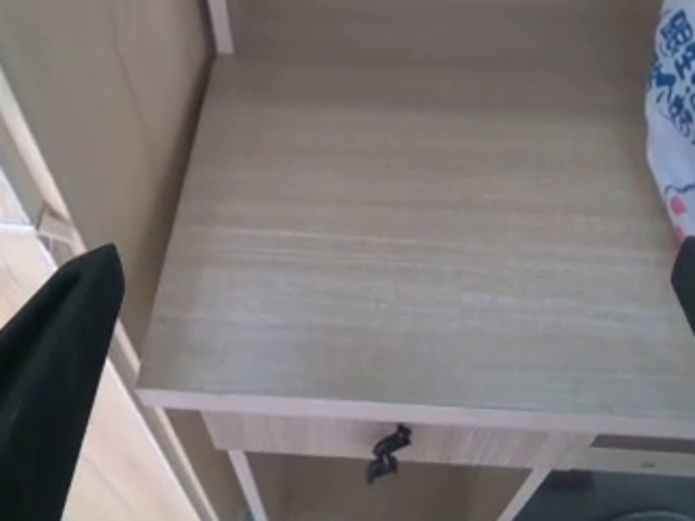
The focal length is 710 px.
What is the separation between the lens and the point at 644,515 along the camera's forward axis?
3.274ft

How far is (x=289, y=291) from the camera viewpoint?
446mm

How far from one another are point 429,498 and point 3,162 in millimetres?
730

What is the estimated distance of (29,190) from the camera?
1.116 ft

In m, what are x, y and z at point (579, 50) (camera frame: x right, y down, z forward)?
(0.188, -0.169, 0.593)

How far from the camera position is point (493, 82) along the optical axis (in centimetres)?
56.7

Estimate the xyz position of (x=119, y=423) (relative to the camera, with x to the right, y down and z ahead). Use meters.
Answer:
(-0.181, 0.130, 0.555)

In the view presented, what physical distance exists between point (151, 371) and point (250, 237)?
10.9cm

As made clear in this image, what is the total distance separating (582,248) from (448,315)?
107 mm

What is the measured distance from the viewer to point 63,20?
341mm

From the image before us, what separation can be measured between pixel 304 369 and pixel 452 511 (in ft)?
1.860

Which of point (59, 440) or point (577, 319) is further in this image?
point (577, 319)

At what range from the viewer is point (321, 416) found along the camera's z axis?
419mm

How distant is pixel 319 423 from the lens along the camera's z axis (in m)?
0.459

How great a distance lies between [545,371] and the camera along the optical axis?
417 millimetres

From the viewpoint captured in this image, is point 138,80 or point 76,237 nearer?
point 76,237

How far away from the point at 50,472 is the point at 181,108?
46.0 cm

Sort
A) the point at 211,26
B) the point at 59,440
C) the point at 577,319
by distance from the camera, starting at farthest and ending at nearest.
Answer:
the point at 211,26 > the point at 577,319 > the point at 59,440

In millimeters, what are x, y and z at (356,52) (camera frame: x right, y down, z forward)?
(7, -166, 583)

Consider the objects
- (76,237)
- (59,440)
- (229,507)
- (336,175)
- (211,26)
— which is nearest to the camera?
(59,440)

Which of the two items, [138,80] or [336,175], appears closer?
[138,80]

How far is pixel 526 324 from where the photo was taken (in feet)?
1.432

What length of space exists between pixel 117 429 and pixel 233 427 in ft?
0.465
